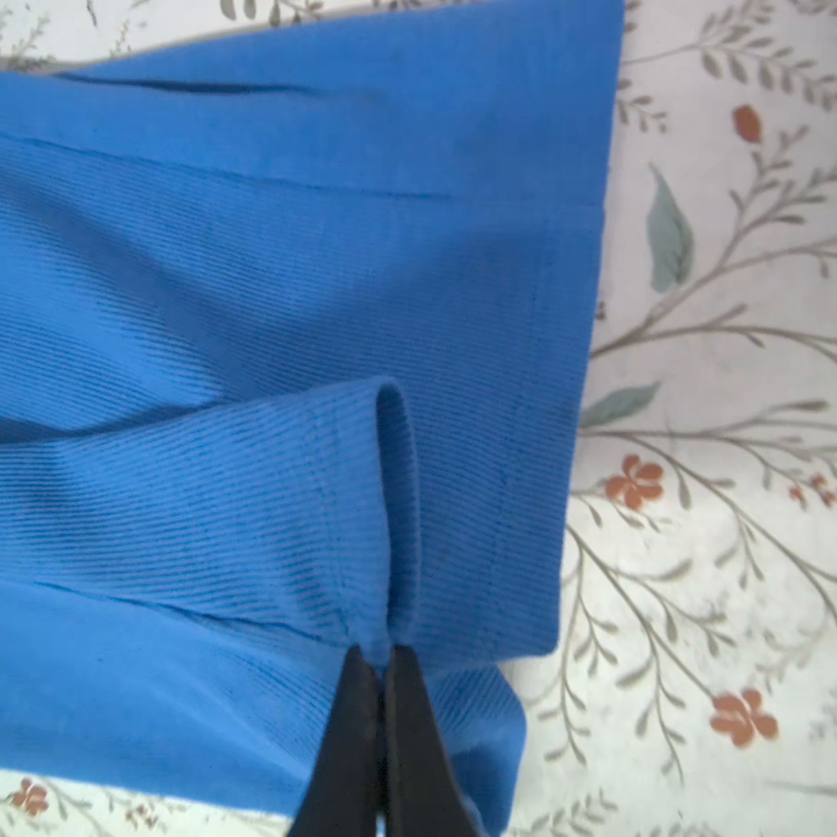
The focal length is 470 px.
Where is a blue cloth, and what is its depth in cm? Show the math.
Pixel: (101, 306)
Edges: (168, 49), (168, 792)
Size in the image = 792 - 49 = 743 px
Actual size ~ 22.9 cm
Distance from the camera = focal length * actual size / size in the image = 470 * 22.9 / 743 = 14.5 cm
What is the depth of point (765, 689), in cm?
14.1
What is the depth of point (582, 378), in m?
0.134
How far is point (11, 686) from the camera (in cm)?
16.6
